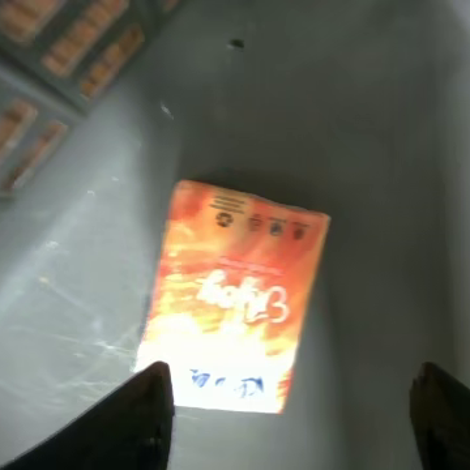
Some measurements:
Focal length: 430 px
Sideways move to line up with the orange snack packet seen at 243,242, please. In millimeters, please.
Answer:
14 millimeters to the left.
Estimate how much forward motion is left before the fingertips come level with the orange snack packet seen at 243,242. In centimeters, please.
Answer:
About 5.3 centimeters.
